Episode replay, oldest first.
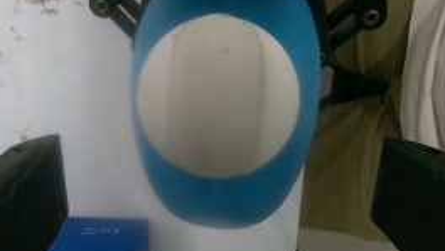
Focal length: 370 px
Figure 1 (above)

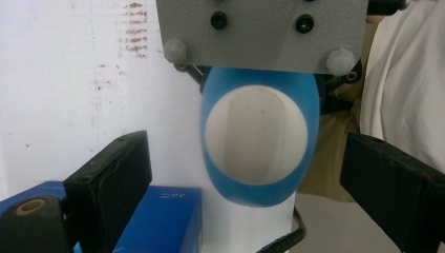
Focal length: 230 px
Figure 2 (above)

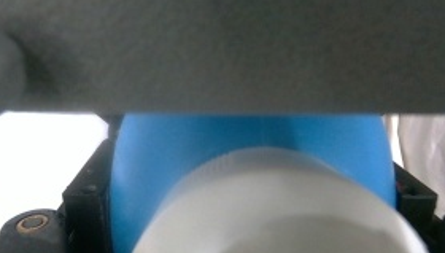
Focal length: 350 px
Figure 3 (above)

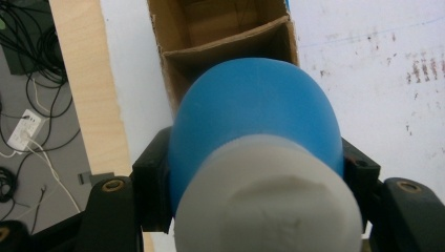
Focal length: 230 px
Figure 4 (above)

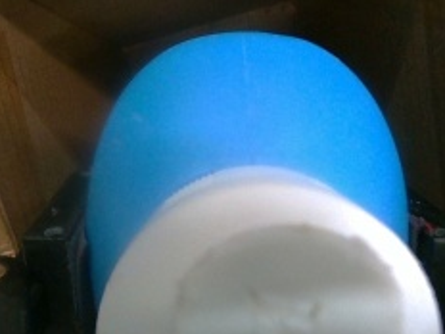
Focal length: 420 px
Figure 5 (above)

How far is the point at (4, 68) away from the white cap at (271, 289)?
7.3 cm

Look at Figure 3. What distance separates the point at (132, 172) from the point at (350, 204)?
5.0 cm

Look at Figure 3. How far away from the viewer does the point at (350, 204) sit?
6.4 cm

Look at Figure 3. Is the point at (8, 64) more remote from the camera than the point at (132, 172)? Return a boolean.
False

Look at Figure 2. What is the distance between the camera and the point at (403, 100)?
33.6 cm

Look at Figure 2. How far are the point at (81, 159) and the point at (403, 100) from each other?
49.3 cm

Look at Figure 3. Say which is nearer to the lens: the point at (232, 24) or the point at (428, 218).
The point at (232, 24)

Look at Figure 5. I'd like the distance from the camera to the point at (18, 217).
7.3 cm

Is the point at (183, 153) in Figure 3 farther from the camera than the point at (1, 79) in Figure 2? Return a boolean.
False

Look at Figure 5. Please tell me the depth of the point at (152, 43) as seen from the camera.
22.1 cm

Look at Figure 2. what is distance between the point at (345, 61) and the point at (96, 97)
33.9 cm

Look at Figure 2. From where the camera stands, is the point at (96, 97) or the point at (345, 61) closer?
The point at (345, 61)

